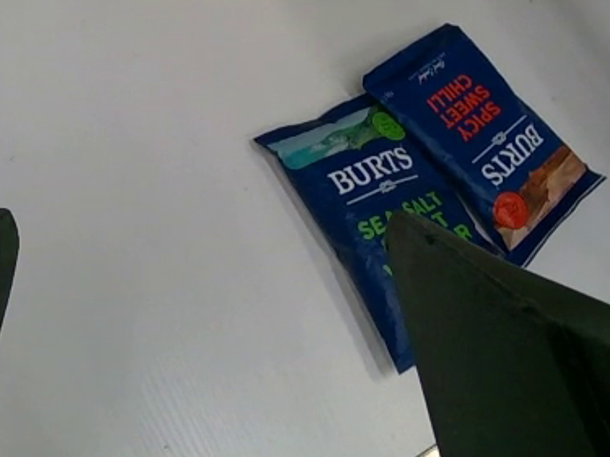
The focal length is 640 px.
(1) Fingertips to the bag at (521, 178), what's the distance?
Solution: 0.444 m
